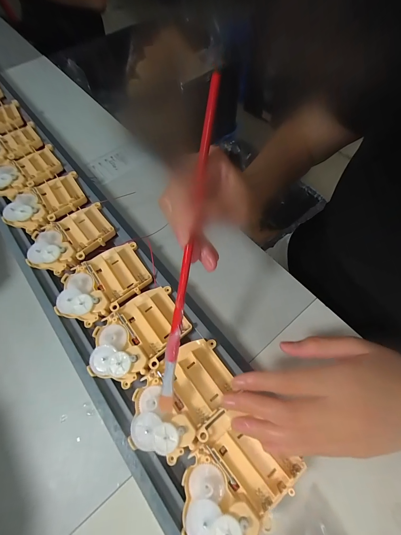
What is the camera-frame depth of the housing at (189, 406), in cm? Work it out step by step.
Opposite edges: (181, 346), (181, 455)
Actual span parallel to the image plane: about 9.8 cm
Span in the image = 455 - 346 = 109 px
Focal length: about 250 px
Depth = focal length * actual span / span in the image = 250 * 9.8 / 109 = 22.5 cm
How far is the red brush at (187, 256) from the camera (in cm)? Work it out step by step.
Opposite edges: (214, 70), (164, 415)
Actual span parallel to the image plane: about 25.8 cm
Span in the image = sqrt((214 - 164)^2 + (415 - 70)^2) = 349 px
Depth = focal length * actual span / span in the image = 250 * 25.8 / 349 = 18.5 cm
